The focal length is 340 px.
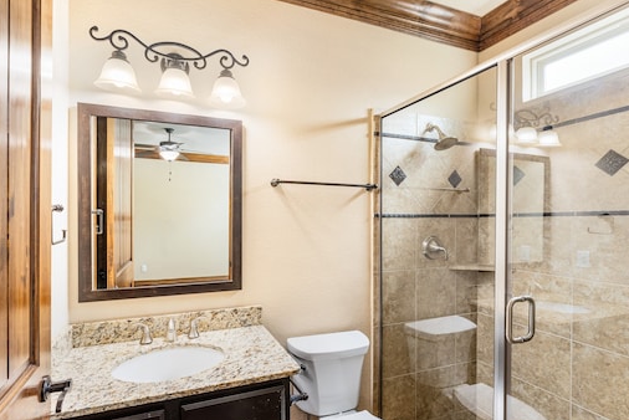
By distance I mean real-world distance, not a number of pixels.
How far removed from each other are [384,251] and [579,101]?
1149 millimetres

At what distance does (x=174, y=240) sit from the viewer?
1.59 meters

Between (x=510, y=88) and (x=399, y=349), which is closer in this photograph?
(x=510, y=88)

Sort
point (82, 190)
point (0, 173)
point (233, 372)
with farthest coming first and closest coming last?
1. point (82, 190)
2. point (233, 372)
3. point (0, 173)

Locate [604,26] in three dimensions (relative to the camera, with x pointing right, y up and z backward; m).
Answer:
(1.12, 0.71, -1.44)

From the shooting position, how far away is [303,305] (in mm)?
1879

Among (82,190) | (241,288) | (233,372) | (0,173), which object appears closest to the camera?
(0,173)

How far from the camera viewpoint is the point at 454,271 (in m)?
1.83

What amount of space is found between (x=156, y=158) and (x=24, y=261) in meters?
0.97

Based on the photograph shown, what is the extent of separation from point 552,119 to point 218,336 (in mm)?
1841

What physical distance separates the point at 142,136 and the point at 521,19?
91.6 inches

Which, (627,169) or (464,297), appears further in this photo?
(464,297)

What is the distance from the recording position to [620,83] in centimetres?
152

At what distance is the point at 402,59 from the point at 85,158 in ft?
6.23

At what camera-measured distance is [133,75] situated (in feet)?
4.79

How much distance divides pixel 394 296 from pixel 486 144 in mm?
956

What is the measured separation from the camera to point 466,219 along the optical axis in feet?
5.92

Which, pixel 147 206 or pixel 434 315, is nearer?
pixel 147 206

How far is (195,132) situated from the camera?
1647mm

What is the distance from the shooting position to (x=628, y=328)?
4.93 feet

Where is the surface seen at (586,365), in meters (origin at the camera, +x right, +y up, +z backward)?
(1.22, -0.71, -1.61)

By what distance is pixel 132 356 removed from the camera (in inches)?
52.1

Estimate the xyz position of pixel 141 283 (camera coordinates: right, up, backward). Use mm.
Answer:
(-814, -347, -1523)
